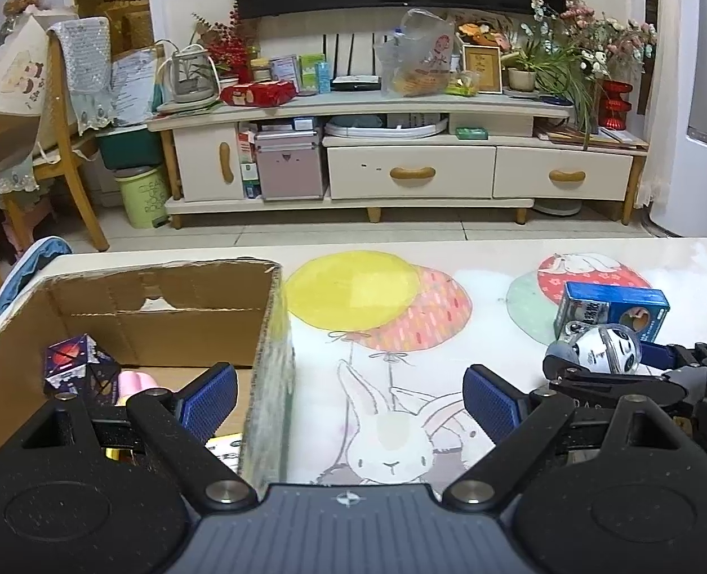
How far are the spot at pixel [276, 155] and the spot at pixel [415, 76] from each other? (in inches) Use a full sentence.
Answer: The direct distance between the spot at pixel [276, 155] and the spot at pixel [415, 76] works out to 19.4in.
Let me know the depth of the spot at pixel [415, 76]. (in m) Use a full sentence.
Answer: From the viewpoint of this photo, the spot at pixel [415, 76] is 1.166m away.
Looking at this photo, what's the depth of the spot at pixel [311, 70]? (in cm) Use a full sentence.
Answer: The camera sees the spot at pixel [311, 70] at a depth of 127.1cm.
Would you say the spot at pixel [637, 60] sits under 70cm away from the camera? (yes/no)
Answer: No.
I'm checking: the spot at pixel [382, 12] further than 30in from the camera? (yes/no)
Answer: Yes.
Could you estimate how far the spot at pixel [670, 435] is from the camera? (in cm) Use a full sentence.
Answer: The distance between the lens and the spot at pixel [670, 435] is 6.7cm.
